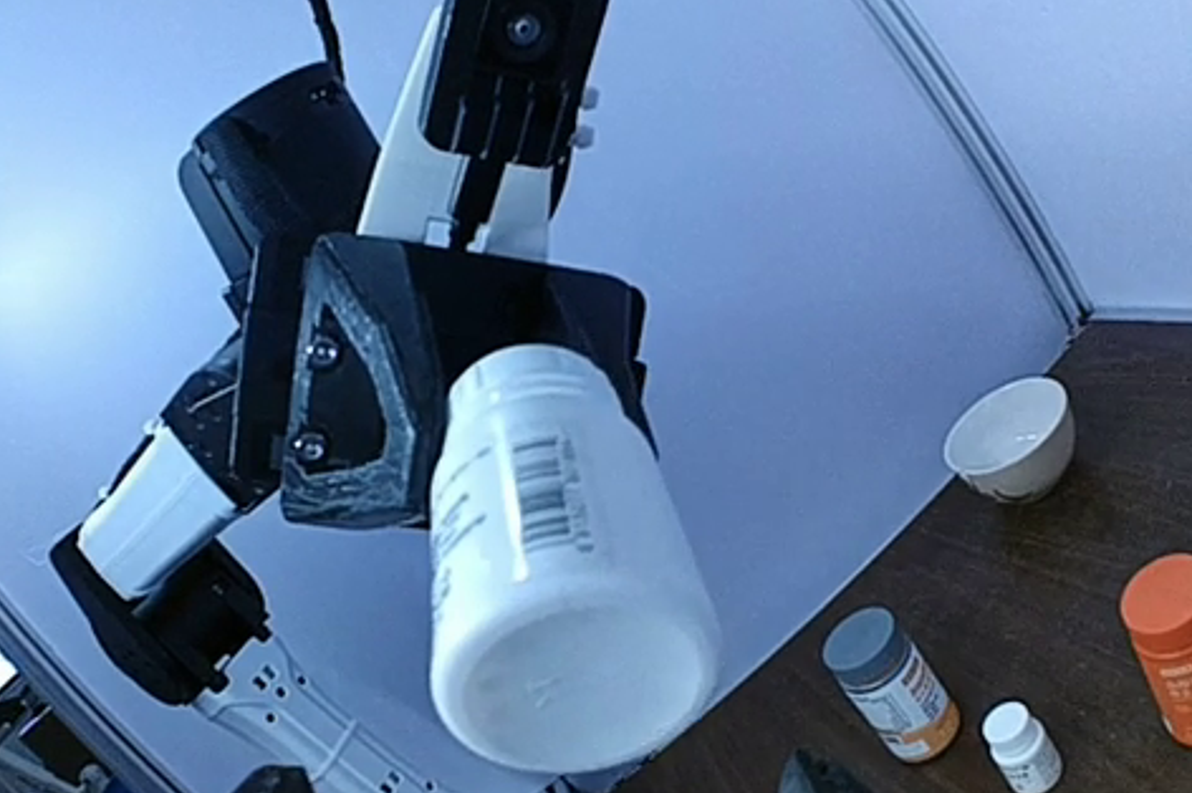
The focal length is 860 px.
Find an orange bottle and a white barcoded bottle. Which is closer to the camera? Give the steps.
Orange bottle: at (1173, 609), depth ~ 32.0 cm
White barcoded bottle: at (574, 622), depth ~ 8.3 cm
Comparison: 8.3 < 32.0
Closer: white barcoded bottle
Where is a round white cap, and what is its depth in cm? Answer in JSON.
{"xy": [1011, 731], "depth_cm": 39.0}
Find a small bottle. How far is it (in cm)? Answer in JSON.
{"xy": [877, 662], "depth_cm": 46.4}
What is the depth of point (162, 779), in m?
0.683
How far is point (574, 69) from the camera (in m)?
0.192
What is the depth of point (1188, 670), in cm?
31.6
